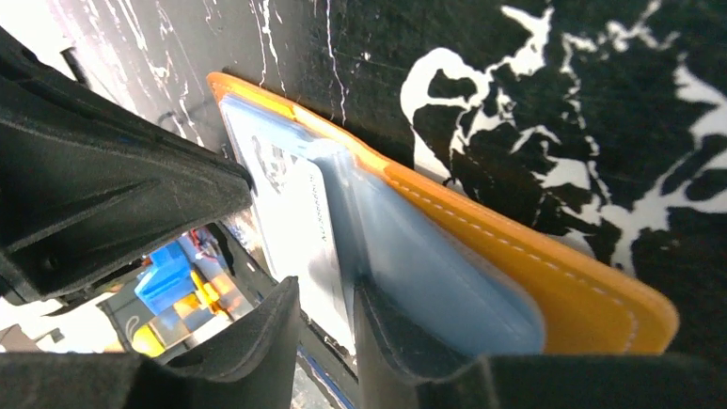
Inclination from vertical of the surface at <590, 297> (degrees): 86
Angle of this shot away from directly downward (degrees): 62
